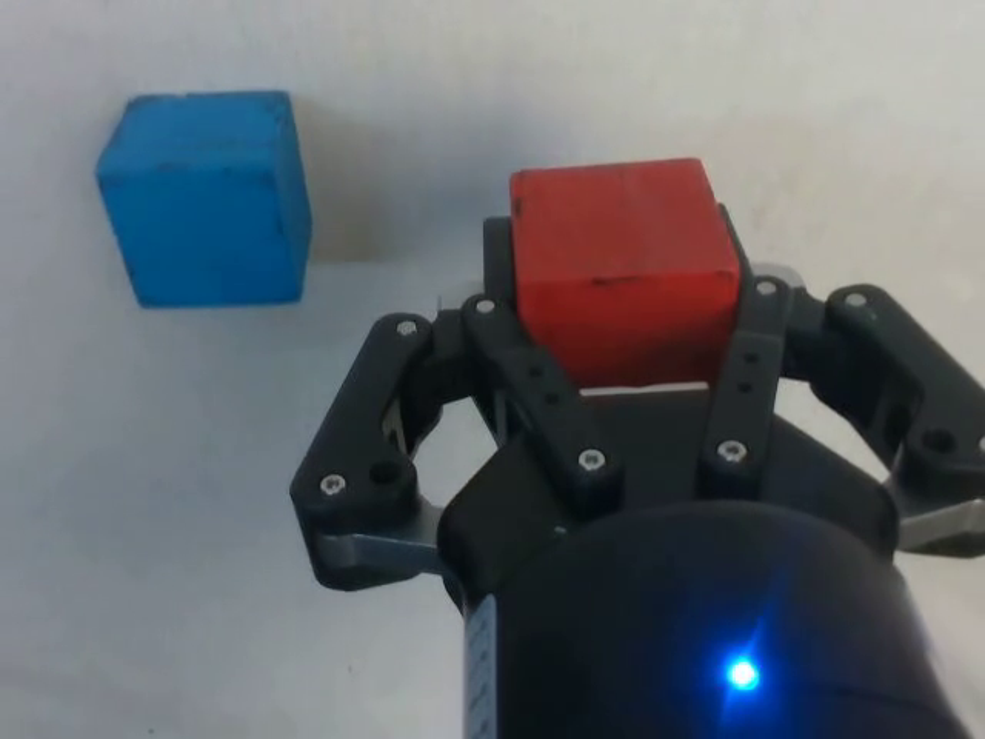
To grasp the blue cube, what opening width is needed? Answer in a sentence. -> The breadth of the blue cube is about 6.4 cm.
